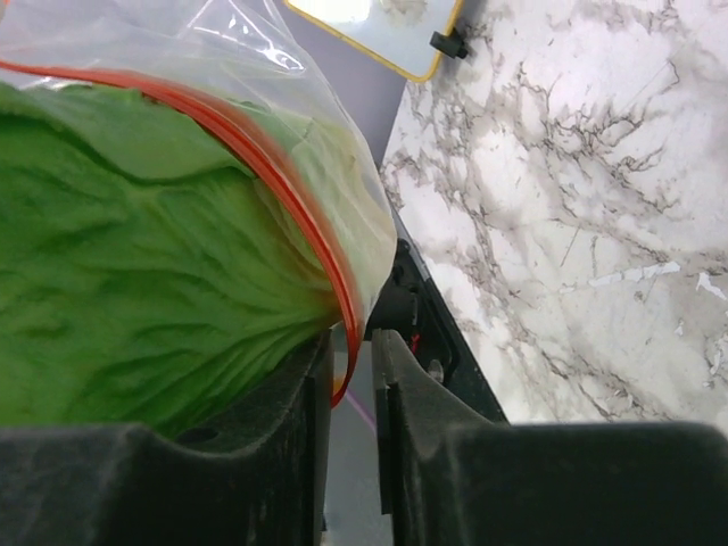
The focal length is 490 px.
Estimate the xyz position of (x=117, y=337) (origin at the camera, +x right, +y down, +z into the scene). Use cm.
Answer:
(-4.8, 1.3, 9.8)

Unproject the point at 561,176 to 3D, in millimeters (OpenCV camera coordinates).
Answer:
(137, -67, 339)

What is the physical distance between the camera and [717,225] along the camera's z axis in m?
0.230

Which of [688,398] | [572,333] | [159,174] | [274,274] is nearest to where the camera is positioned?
[159,174]

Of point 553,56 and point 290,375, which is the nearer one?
point 290,375

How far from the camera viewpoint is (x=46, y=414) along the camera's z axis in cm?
8.9

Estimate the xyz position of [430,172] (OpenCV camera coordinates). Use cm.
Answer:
(7.4, -11.1, 54.4)

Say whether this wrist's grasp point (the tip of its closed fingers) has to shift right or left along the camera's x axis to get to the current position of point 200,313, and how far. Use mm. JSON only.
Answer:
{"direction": "left", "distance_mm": 33}

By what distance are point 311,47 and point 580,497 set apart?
0.673 metres

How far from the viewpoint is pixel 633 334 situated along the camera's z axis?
0.886 ft

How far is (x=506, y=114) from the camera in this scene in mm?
409

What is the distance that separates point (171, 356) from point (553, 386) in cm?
28.5

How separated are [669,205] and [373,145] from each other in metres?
0.509

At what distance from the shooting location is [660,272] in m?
0.257

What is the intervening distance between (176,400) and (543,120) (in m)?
0.340

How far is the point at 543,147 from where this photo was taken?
0.360m

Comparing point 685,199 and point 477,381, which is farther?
point 477,381

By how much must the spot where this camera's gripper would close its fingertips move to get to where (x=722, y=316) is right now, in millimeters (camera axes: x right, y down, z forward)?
(170, 1, 74)

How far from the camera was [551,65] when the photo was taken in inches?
14.11

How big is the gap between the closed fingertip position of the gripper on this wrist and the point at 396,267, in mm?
427

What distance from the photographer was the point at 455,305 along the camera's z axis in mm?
463

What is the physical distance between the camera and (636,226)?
0.899ft

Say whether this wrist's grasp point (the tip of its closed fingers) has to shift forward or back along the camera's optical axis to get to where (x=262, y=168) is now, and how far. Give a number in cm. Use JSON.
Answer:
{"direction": "back", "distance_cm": 3.0}

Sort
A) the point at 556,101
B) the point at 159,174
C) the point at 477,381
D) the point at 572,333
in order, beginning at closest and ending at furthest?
the point at 159,174, the point at 572,333, the point at 556,101, the point at 477,381

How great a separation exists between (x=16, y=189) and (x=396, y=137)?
598 millimetres

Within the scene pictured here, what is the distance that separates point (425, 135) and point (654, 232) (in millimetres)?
338

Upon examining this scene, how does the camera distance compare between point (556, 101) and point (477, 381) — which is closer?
point (556, 101)
